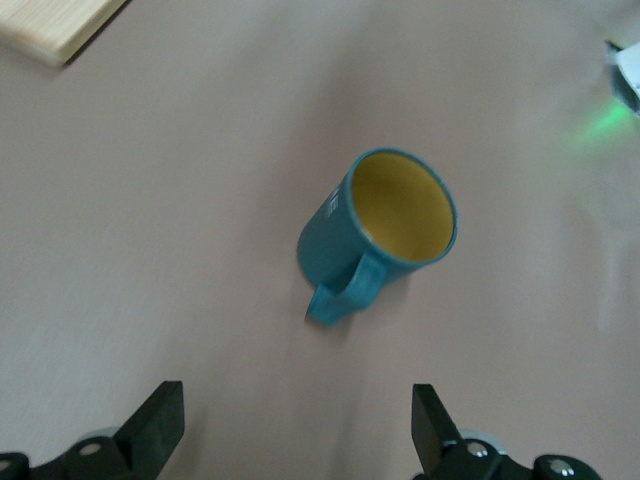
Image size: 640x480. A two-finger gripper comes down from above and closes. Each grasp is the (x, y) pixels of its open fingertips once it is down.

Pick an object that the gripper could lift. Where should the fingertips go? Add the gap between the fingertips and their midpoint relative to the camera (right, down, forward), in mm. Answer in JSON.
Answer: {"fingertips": [[333, 173], [423, 282]], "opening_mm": 90, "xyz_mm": [35, -11, 246]}

